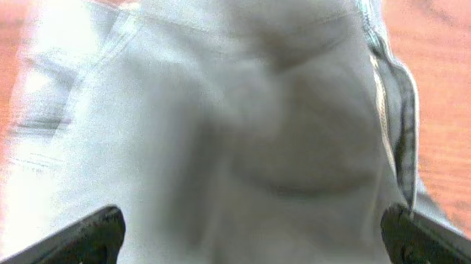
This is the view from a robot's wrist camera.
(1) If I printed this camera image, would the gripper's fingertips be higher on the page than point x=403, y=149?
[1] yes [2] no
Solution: [2]
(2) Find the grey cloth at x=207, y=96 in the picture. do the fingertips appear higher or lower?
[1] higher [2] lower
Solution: [2]
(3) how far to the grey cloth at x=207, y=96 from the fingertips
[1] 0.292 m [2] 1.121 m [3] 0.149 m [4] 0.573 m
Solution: [3]
